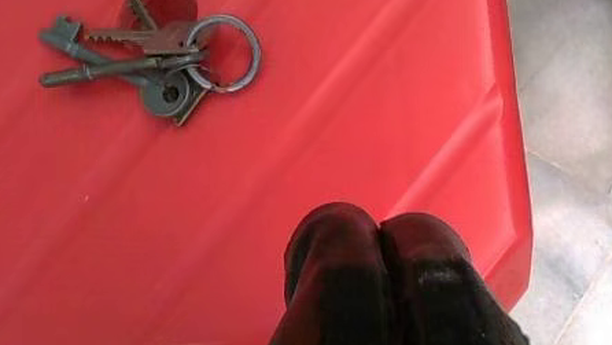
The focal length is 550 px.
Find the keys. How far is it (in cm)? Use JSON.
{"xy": [150, 59], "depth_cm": 18.7}
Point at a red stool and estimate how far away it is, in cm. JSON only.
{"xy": [335, 37], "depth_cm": 19.1}
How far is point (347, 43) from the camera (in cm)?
19.1
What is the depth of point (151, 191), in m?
0.20
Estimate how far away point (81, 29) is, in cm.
19.7
